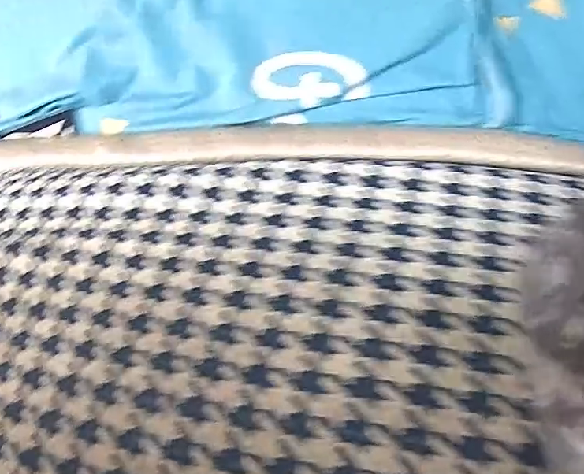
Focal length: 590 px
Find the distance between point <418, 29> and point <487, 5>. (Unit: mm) Roughly 50 millimetres.
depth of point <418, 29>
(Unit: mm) Point <418, 29> sits about 378 millimetres away.
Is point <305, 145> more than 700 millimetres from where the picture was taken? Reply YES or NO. NO
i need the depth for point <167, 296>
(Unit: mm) The depth is 308 millimetres.
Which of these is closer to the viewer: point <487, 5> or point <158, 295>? Closer: point <158, 295>
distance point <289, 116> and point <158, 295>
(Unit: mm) Around 174 millimetres, point to point.
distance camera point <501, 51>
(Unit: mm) Its depth is about 366 millimetres.
